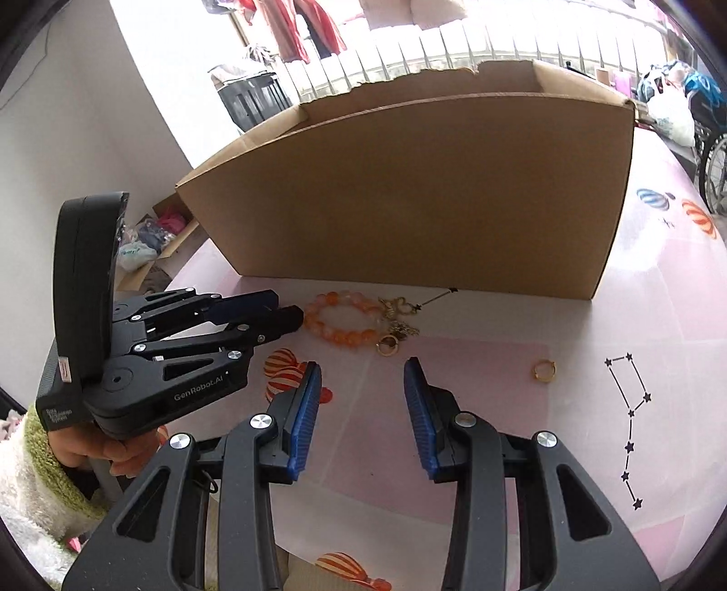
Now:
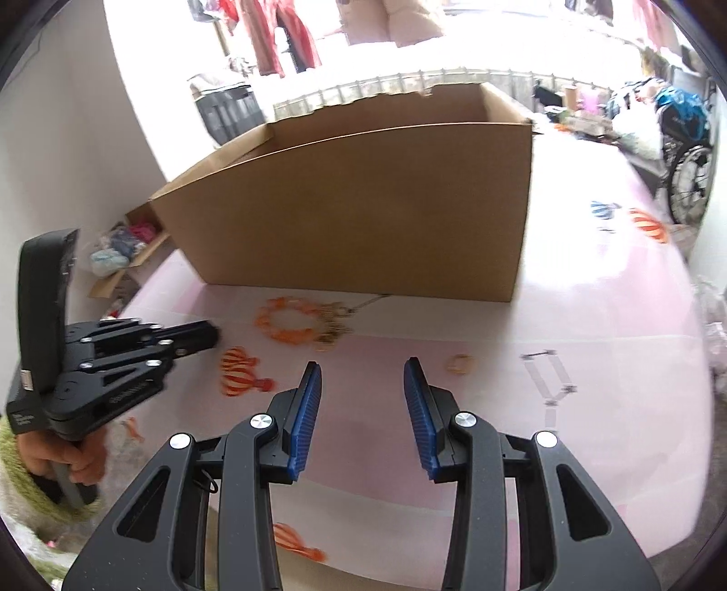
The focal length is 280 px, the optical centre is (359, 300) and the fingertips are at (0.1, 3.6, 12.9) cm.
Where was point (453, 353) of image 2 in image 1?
[534, 358]
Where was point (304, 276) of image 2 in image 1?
[360, 268]
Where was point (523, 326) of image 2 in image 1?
[603, 327]
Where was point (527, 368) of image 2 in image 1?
[609, 374]
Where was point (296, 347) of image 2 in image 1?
[355, 350]
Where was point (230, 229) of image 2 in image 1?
[270, 215]
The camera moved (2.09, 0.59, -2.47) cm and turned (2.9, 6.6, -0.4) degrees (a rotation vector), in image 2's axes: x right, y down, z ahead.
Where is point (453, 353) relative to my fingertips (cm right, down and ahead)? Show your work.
Same point in image 1: (534, 358)
Lens distortion: too large to triangulate
Depth ≈ 15.1 cm
Right of the camera ≈ 5.3 cm
Down from the camera ≈ 3.0 cm
Offset = (right, down, depth) - fingertips = (5.3, 3.0, 15.1) - (0.1, 3.6, 12.9) = (5.2, -0.6, 2.2) cm
Is that point where the fingertips would close? no
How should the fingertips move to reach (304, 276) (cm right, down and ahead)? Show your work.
Same point in image 1: (360, 268)
Lens distortion: small
With the camera's turn undone = (360, 268) rotated by (-2.9, -6.6, 0.4) degrees = (328, 282)
Shift in x = 328 - 304 = 24 px
Pixels from centre = 328 - 359 = -31 px
Depth = (focal length · move right - pixels from centre · move ahead) / shift = (280 · 2.09 - (-31) · (-2.47)) / 24 = (585.2 - 76.57) / 24 = 508.63 / 24 = 21.2 cm
Right of the camera ≈ -4.3 cm
Down from the camera ≈ -1.9 cm
Offset = (right, down, depth) - fingertips = (-4.3, -1.9, 21.2) - (0.1, 3.6, 12.9) = (-4.4, -5.5, 8.3) cm
Is that point where the fingertips would close? no
